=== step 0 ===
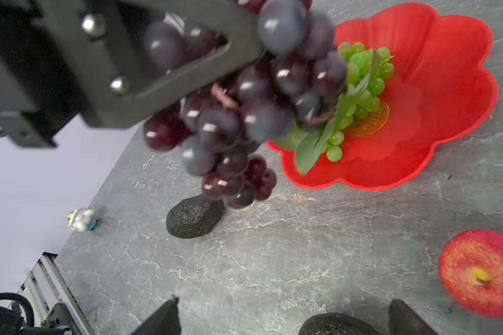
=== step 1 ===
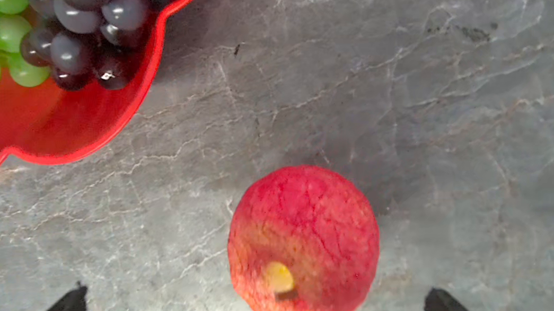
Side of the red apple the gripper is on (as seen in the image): left
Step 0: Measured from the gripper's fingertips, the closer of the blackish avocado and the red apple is the red apple.
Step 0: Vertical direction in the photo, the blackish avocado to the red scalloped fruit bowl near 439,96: up.
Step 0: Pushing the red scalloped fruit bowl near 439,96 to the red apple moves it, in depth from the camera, closer
